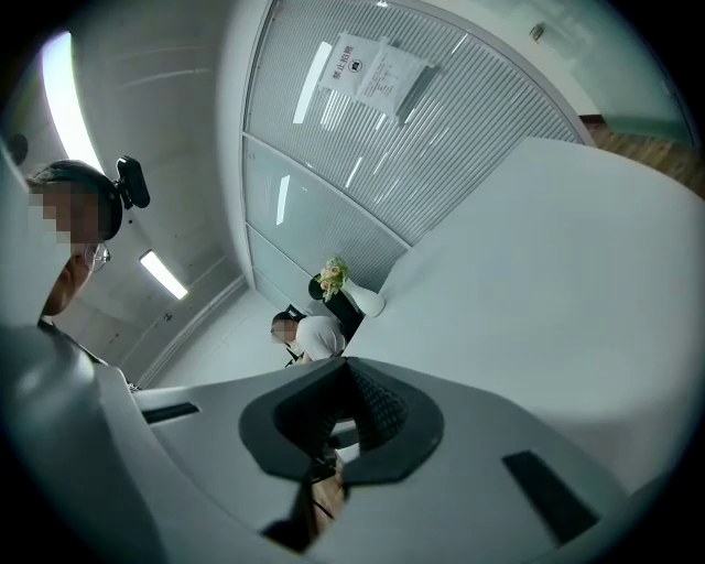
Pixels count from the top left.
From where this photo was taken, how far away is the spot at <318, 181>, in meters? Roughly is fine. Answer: Approximately 1.06 meters.
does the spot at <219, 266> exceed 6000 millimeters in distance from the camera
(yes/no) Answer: no
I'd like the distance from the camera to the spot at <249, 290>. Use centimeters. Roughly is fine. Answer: Roughly 372 centimeters.
